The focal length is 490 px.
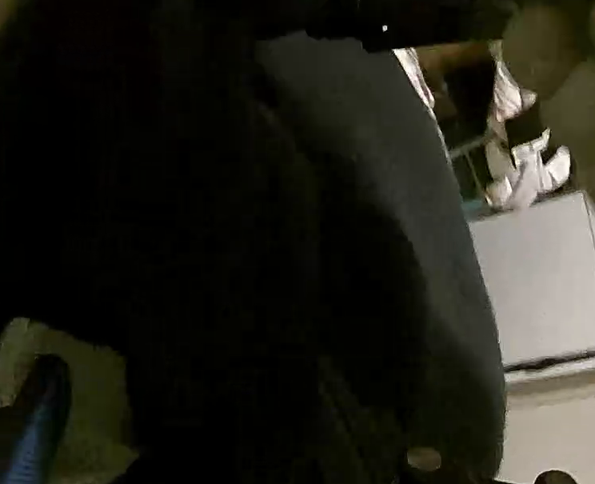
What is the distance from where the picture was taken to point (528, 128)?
160.9cm

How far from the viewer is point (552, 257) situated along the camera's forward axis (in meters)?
2.454

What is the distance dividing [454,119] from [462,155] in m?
0.182

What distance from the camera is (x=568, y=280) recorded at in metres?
2.381

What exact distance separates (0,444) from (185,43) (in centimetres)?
9.8

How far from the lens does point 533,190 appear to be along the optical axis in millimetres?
1803

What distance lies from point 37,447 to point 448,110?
2154mm

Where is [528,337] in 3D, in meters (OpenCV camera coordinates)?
(1.287, 0.504, 2.488)

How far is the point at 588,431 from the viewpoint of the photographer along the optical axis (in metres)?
2.517

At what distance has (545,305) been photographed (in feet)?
8.020

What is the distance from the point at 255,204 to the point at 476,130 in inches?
75.10

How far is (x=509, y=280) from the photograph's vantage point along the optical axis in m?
2.593

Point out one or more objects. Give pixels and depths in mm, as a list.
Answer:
- black garment (177,203): 99 mm

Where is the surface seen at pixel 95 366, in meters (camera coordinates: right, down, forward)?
(-0.046, 0.029, 0.107)

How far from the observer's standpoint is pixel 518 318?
2533mm
